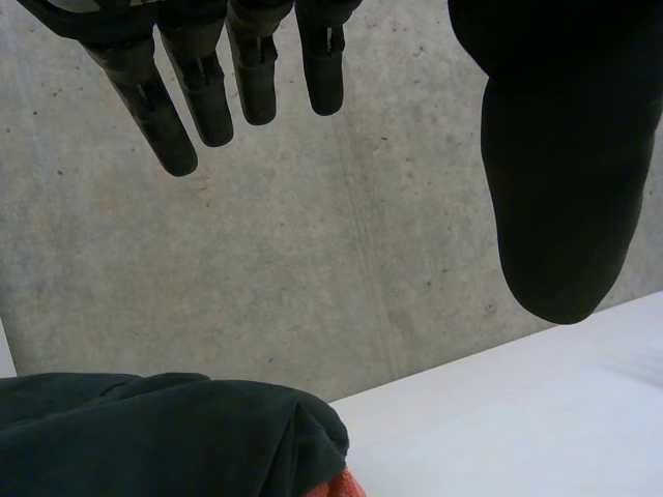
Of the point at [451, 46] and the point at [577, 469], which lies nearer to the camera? The point at [577, 469].
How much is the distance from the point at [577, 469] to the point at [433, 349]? 36.0 centimeters.
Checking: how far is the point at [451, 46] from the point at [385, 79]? 14.9 centimeters.
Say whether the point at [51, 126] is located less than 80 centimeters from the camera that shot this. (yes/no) Yes.
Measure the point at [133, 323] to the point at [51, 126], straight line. 32.1 centimeters.
